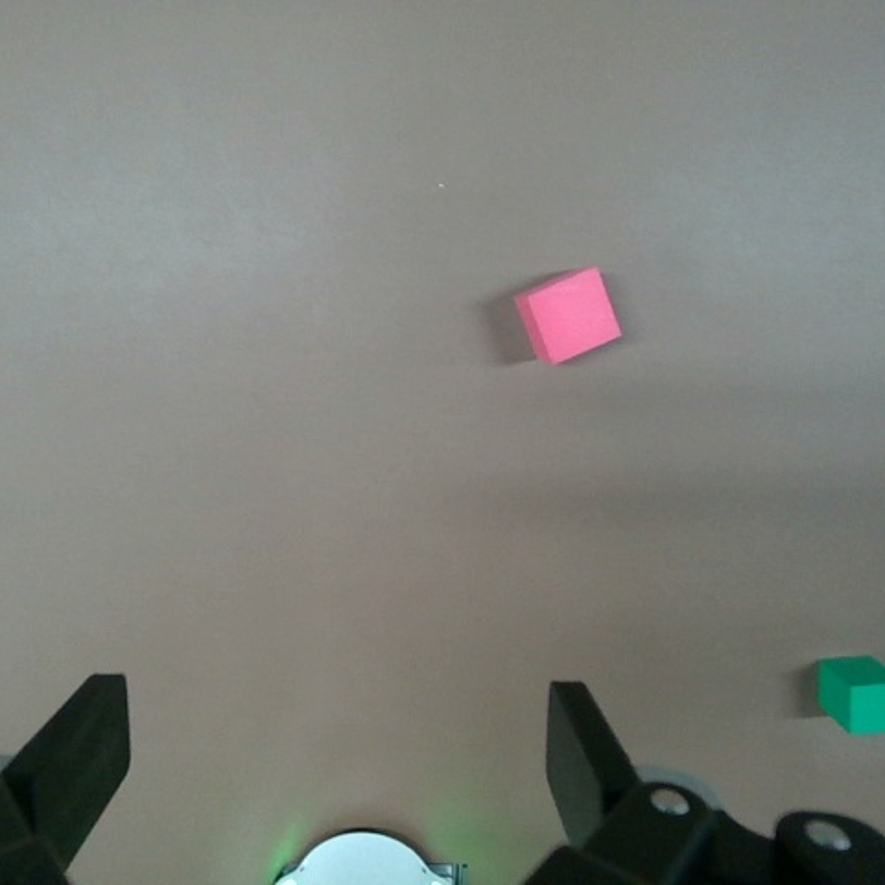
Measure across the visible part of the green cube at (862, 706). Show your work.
Real span ≈ 7.2 cm
Opposite edges: (862, 657), (862, 734)
Span in the image = 734 − 657 = 77 px
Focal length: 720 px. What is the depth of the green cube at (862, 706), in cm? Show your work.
Distance from the camera = focal length × real span ÷ span in the image = 720 × 7.2 ÷ 77 = 67.3 cm
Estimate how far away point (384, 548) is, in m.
0.67
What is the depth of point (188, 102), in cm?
59.3
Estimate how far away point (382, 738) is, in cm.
71.5
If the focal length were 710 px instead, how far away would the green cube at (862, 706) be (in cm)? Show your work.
Distance from the camera = focal length × real span ÷ span in the image = 710 × 7.2 ÷ 77 = 66.4 cm
